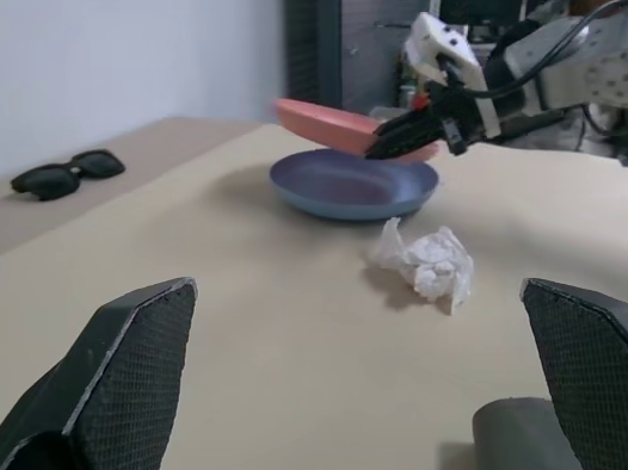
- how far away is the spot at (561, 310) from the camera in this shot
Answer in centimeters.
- 8.5 cm
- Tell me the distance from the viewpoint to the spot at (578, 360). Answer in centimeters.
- 7.9 cm
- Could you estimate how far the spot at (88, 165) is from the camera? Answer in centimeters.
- 58.7 cm
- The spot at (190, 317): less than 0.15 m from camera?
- Yes
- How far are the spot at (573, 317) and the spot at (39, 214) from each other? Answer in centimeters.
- 54.0 cm
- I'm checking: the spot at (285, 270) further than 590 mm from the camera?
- No
